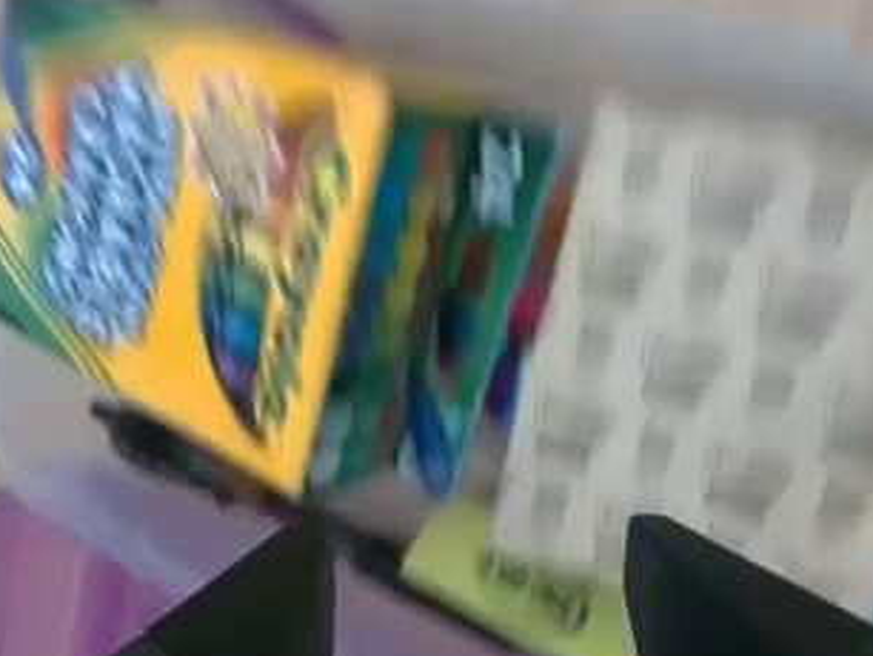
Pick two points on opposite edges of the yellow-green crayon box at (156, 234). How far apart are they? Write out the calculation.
Physical span ≈ 7.1 cm
Edge pixels: (119, 391), (206, 28)
Apparent span = √((206 − 119)² + (391 − 28)²) = 373 px
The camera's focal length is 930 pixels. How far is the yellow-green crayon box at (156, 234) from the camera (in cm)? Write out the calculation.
Distance from the camera = focal length × physical span ÷ apparent span = 930 × 7.1 ÷ 373 = 17.7 cm
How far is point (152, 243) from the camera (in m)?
0.17
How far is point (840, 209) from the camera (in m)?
0.13
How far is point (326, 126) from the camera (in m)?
0.15
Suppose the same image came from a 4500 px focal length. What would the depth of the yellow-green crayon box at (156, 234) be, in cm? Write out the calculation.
Distance from the camera = focal length × physical span ÷ apparent span = 4500 × 7.1 ÷ 373 = 85.7 cm
